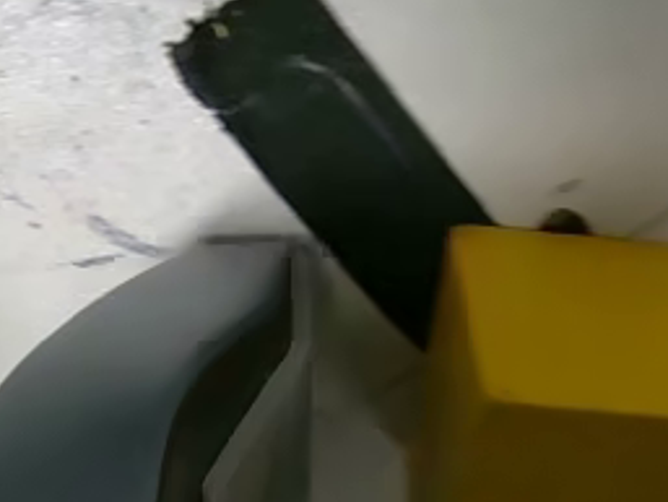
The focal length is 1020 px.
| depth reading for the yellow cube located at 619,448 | 4 inches |
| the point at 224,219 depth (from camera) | 5 inches |
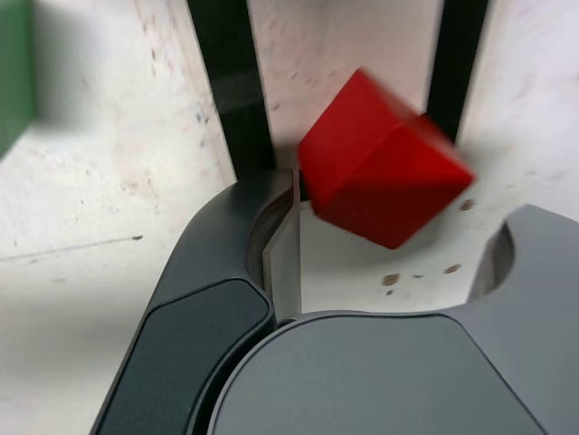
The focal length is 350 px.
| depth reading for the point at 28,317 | 8 inches |
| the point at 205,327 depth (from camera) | 3 inches |
